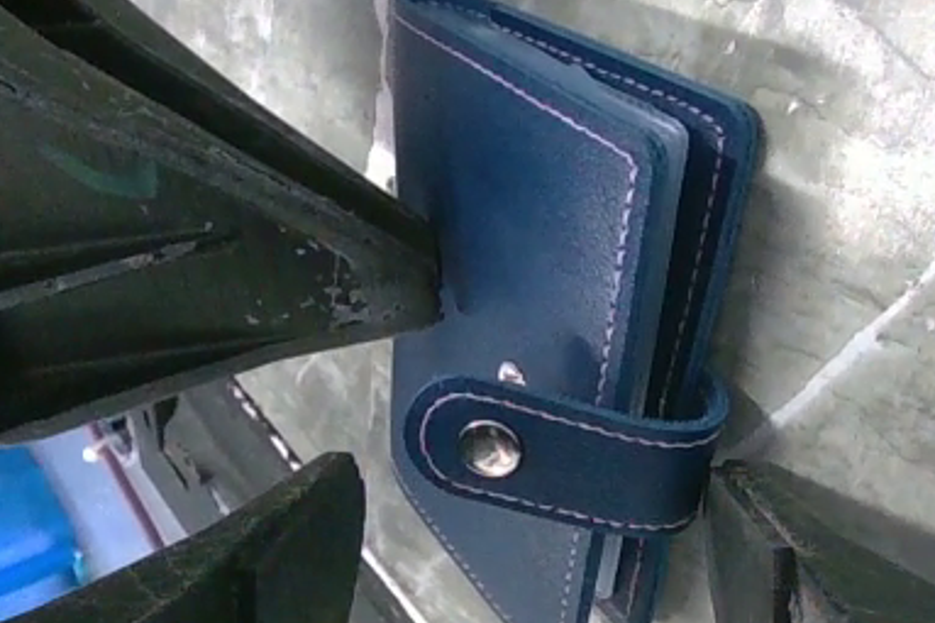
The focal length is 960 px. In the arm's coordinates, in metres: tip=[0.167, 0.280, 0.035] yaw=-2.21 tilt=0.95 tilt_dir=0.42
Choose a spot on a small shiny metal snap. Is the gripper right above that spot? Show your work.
Small shiny metal snap: pixel (489, 448)
Spot straight below the gripper: (550, 463)
Error right in the picture: about 0.003 m
Error up in the picture: about 0.010 m
Picture right, in the arm's axes = (cos(yaw), sin(yaw)) = (cos(-2.21), sin(-2.21)) = (-0.597, -0.803)
Picture up, in the arm's axes = (-sin(yaw), cos(yaw)) = (0.803, -0.597)
Move = error right * picture right + error up * picture up = 0.003 * (-0.597, -0.803) + 0.010 * (0.803, -0.597) = (0.006, -0.008) m
Target = tip + move = (0.167, 0.280) + (0.006, -0.008) = (0.173, 0.272) m
Distance to move = sqrt(0.006^2 + (-0.008)^2) = 0.010 m
Lined up (within 0.02 m)? 0.010 < 0.02, so yes
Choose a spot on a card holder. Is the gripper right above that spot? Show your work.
Card holder: pixel (577, 177)
Spot straight below the gripper: (550, 463)
Error right in the picture: about 0.001 m
Error up in the picture: about 0.046 m
Picture right, in the arm's axes = (cos(yaw), sin(yaw)) = (cos(-2.21), sin(-2.21)) = (-0.597, -0.803)
Picture up, in the arm's axes = (-sin(yaw), cos(yaw)) = (0.803, -0.597)
Move = error right * picture right + error up * picture up = 0.001 * (-0.597, -0.803) + 0.046 * (0.803, -0.597) = (0.036, -0.028) m
Target = tip + move = (0.167, 0.280) + (0.036, -0.028) = (0.203, 0.252) m
Distance to move = sqrt(0.036^2 + (-0.028)^2) = 0.046 m
Lined up (within 0.02 m)? 0.046 >= 0.02, so no
